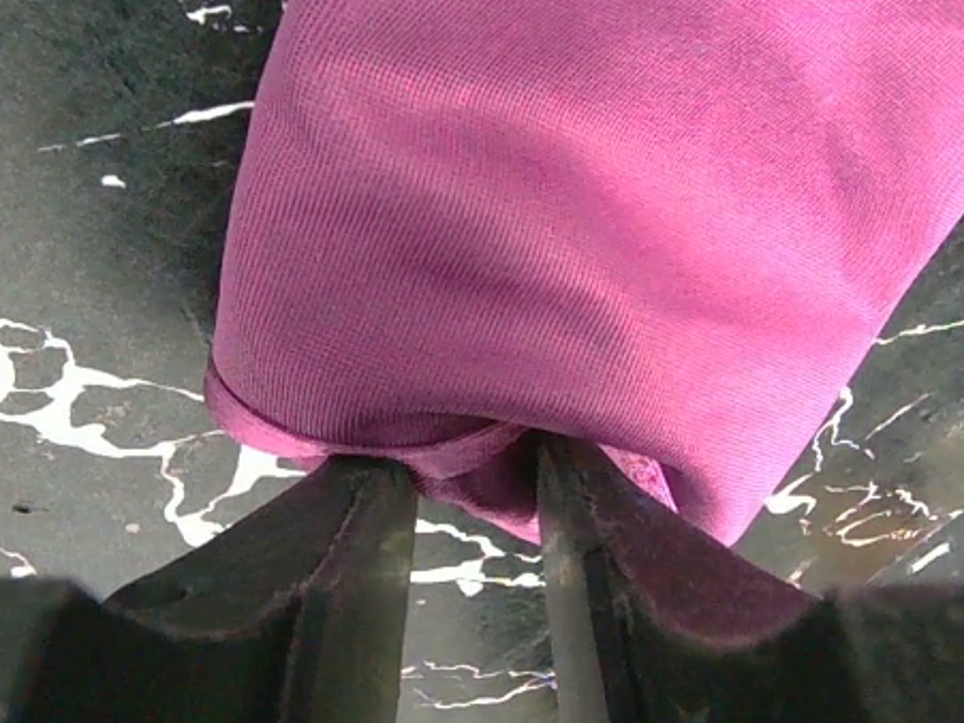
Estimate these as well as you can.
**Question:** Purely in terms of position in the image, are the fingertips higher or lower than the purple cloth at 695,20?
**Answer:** Lower.

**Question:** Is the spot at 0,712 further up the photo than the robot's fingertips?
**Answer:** No.

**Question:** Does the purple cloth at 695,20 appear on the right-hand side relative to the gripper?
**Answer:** Yes.

